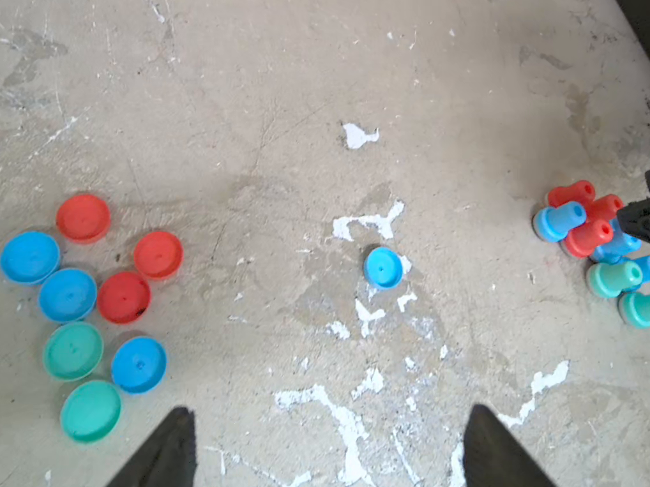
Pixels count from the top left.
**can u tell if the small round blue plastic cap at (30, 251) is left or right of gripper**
left

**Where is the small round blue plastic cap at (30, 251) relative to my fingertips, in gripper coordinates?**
left 158 millimeters, down 41 millimeters and forward 124 millimeters

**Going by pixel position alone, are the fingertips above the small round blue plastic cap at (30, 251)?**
no

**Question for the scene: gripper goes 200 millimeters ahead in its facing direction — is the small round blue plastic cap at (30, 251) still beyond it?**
no

